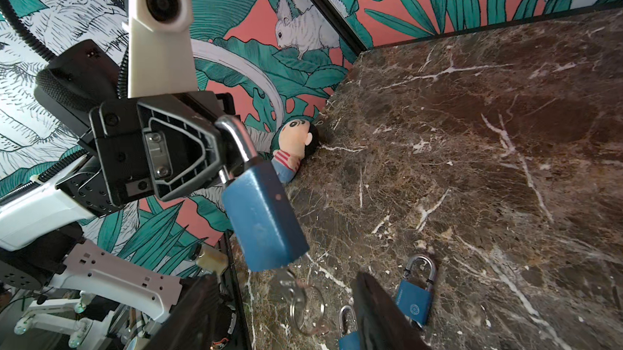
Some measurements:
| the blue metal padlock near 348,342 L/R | Right |
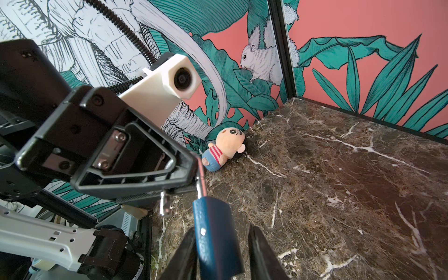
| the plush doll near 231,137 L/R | Right |
